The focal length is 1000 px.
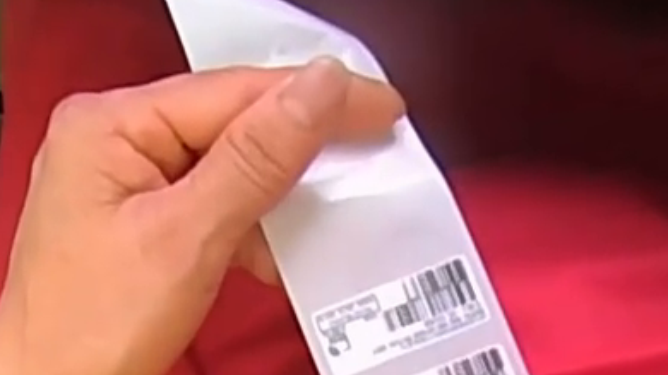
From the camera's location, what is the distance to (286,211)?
269 mm

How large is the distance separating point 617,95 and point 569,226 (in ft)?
0.293

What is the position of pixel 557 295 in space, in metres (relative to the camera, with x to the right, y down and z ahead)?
(0.065, 0.032, 0.305)

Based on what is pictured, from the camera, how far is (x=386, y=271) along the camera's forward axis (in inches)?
10.75

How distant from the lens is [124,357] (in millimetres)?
236

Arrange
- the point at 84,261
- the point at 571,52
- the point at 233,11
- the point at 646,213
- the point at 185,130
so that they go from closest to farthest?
the point at 84,261 < the point at 185,130 < the point at 233,11 < the point at 646,213 < the point at 571,52

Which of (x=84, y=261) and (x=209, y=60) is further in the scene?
(x=209, y=60)

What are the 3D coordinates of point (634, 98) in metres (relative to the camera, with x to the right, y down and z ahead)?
(0.114, -0.033, 0.412)

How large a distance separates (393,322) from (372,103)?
60 millimetres

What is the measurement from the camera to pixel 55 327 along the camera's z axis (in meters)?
0.237

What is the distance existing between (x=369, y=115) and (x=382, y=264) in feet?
0.136

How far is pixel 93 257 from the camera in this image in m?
0.236

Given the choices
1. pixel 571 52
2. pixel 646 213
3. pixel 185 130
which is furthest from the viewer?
pixel 571 52

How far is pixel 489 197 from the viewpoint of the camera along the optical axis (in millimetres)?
377

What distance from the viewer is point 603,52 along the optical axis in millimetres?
420

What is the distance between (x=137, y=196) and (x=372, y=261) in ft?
0.220

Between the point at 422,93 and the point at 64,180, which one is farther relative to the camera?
the point at 422,93

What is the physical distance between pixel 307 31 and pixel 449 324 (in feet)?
0.305

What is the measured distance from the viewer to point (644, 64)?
0.413 metres

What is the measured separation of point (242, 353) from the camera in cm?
34.0

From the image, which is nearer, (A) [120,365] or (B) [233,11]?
(A) [120,365]

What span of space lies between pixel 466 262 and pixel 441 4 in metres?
0.191

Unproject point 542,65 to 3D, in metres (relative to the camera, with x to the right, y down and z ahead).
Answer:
(0.082, -0.048, 0.429)
